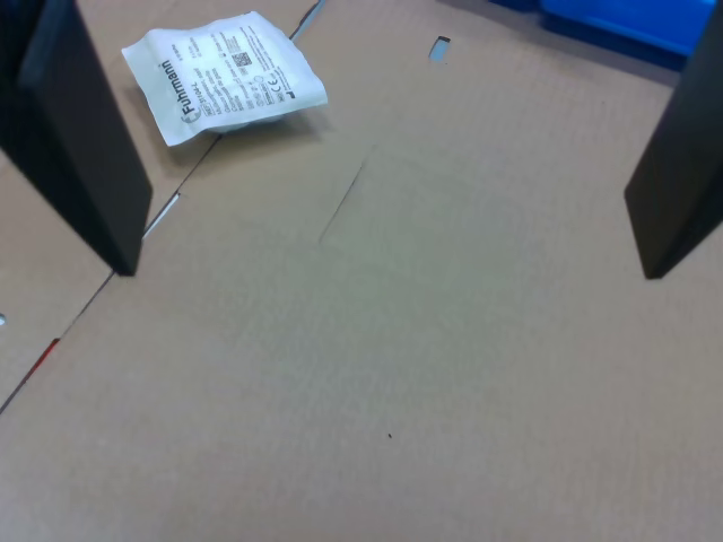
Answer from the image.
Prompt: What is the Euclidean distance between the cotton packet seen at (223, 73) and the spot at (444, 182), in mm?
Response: approx. 127 millimetres

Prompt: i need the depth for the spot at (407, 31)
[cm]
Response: approx. 45.4 centimetres

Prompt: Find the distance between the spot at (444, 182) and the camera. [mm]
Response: approx. 373 millimetres

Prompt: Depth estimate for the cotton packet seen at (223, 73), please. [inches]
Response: approx. 13.9 inches

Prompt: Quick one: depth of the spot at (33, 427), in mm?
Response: approx. 255 millimetres

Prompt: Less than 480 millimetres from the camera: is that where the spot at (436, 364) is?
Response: yes

